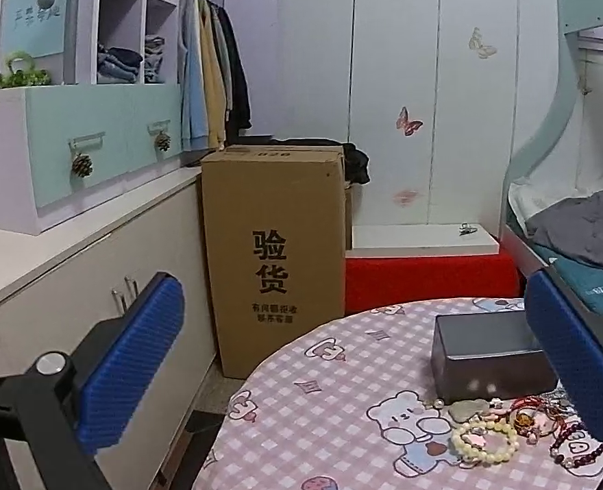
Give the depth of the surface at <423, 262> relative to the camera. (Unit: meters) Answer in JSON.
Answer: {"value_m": 1.67}
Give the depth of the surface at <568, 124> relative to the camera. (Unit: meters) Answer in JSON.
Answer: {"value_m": 1.71}
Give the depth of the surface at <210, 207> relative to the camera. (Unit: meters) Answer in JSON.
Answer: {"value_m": 1.32}
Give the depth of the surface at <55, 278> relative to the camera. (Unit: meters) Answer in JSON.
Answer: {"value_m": 0.67}
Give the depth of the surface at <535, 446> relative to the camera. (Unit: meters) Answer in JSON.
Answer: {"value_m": 0.35}
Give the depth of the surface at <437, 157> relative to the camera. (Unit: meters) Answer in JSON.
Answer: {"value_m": 1.87}
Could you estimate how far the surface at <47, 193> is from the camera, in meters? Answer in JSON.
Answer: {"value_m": 0.77}
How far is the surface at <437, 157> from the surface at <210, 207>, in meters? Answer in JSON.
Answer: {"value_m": 1.11}
